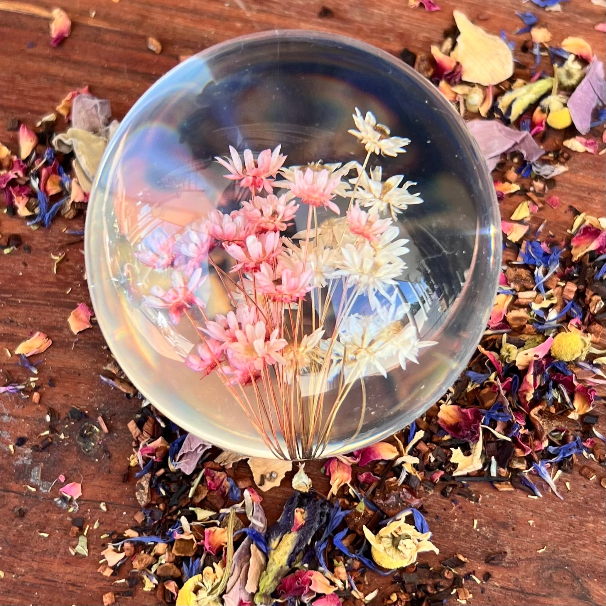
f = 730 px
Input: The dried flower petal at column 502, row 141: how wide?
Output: 1.0 cm
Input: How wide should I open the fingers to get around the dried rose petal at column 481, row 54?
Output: 1.1 cm
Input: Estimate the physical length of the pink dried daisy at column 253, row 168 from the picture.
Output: 1.2 cm
